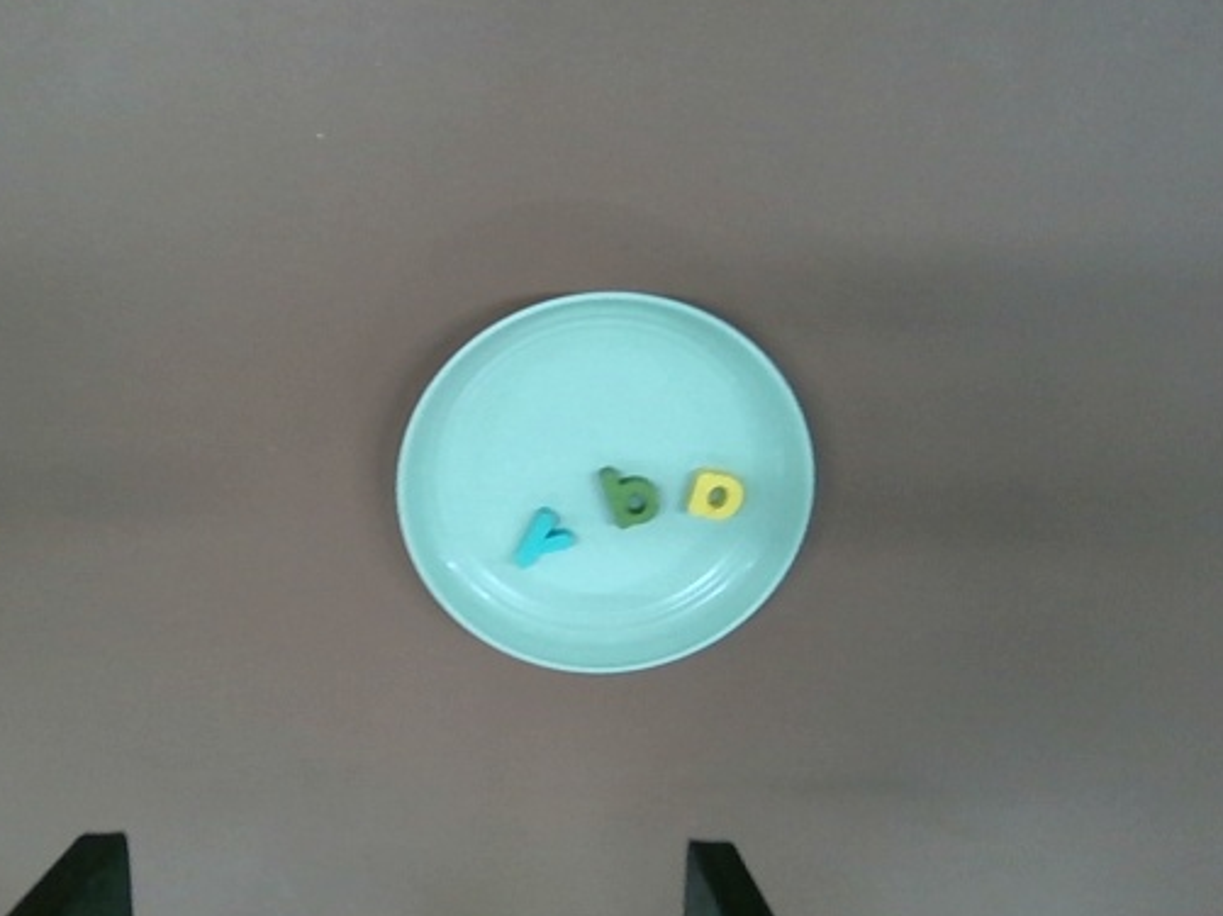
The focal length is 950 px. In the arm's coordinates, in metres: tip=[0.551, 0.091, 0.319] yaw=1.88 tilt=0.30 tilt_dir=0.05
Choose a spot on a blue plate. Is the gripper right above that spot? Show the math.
Blue plate: at (637, 386)
Spot straight below the gripper: (498, 386)
Error right in the picture ≈ 0.066 m
Error up in the picture ≈ 0.000 m
Picture right, in the arm's axes = (cos(yaw), sin(yaw)) = (cos(1.88), sin(1.88)) = (-0.304, 0.953)
Picture up, in the arm's axes = (-sin(yaw), cos(yaw)) = (-0.953, -0.304)
Move = error right · picture right + error up · picture up = 0.066 · (-0.304, 0.953) + 0.000 · (-0.953, -0.304) = (-0.020, 0.063) m
Target = tip + move = (0.551, 0.091) + (-0.020, 0.063) = (0.531, 0.154) m
Length of the move = √((-0.020)² + 0.063²) = 0.066 m
Lined up (within 0.02 m)? 0.066 ≥ 0.02, so no
